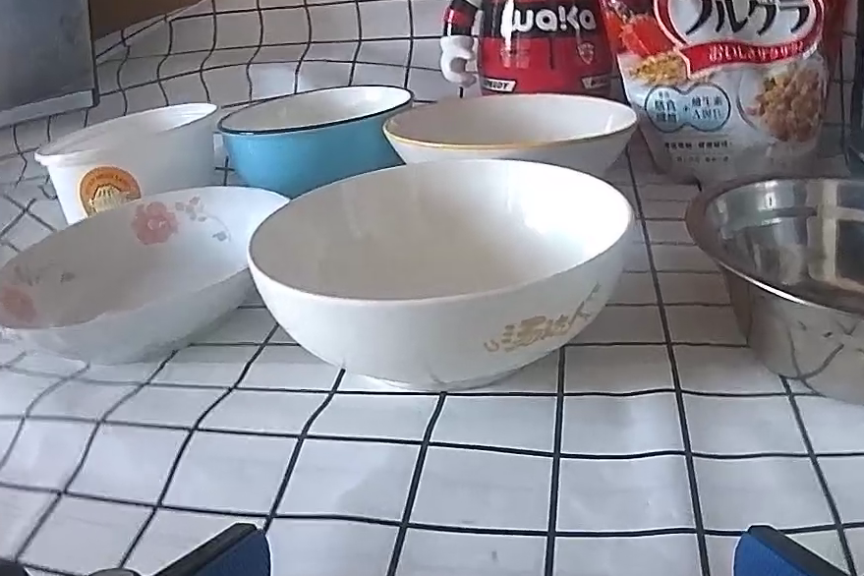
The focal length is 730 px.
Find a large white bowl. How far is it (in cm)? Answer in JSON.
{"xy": [441, 270], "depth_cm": 37.0}
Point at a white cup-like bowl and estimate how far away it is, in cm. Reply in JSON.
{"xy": [127, 162], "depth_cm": 43.3}
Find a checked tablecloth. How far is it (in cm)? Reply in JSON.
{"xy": [490, 531], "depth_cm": 23.3}
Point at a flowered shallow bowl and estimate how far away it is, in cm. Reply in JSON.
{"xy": [127, 275], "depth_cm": 41.6}
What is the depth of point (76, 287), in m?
0.398
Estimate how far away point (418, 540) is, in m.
0.230
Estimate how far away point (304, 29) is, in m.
0.618
